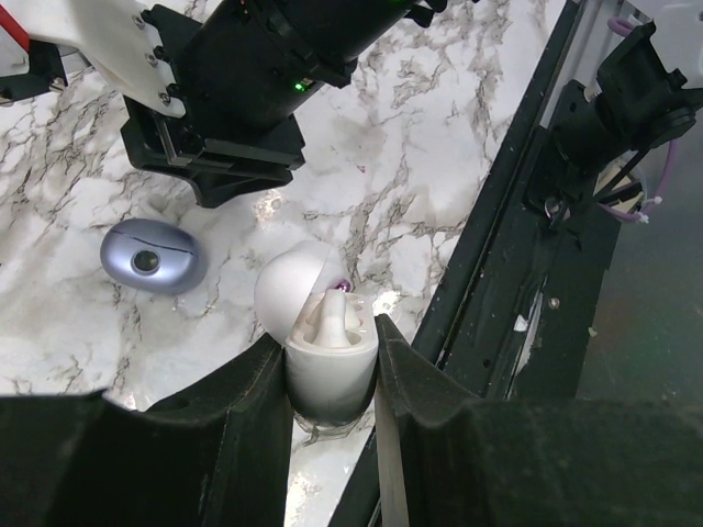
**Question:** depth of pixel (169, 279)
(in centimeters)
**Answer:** The depth is 27.9 centimeters.

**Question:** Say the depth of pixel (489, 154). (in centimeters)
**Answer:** It's 43.6 centimeters away.

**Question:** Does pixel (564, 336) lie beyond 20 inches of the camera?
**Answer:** No.

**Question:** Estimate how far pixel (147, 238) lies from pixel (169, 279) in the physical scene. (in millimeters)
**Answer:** Approximately 31 millimeters.

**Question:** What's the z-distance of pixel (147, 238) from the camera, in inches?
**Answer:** Close to 11.1 inches.

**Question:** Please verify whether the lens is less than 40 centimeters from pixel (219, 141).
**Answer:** Yes.

